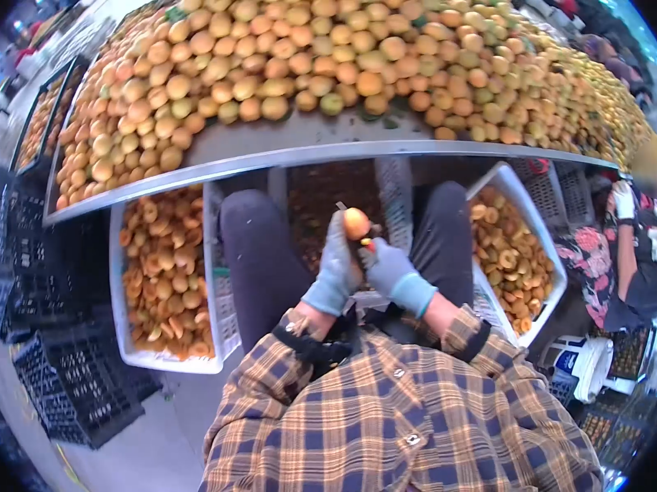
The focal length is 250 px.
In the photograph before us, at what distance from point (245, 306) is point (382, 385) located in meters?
0.24

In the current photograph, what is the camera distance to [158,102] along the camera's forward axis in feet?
1.23

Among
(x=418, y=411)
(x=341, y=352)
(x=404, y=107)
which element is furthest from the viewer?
(x=404, y=107)

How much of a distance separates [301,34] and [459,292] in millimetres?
607

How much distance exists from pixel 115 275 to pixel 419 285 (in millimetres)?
788

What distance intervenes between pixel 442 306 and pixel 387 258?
11.7cm

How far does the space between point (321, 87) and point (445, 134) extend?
281 millimetres

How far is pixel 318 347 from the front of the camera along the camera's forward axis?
1.157ft

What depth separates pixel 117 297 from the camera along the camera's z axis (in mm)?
534

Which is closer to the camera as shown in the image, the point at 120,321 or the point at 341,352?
the point at 341,352

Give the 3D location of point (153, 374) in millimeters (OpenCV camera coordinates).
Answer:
(-675, 506, 709)

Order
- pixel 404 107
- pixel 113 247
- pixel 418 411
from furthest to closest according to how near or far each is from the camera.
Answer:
pixel 113 247 → pixel 404 107 → pixel 418 411

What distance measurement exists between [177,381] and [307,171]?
3.188ft

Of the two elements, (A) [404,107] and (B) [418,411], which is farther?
(A) [404,107]

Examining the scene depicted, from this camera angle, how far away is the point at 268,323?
1.242ft

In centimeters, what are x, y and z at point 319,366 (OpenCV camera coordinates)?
(-1.3, 18.4, 35.5)

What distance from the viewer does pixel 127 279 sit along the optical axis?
55.3cm

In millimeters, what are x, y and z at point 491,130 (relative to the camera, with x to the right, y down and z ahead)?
(367, -255, 434)

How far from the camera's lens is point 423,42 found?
370 millimetres

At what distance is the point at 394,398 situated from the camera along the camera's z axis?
9.41 inches

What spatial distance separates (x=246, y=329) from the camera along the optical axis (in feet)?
1.30

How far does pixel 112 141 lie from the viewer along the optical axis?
1.213 feet
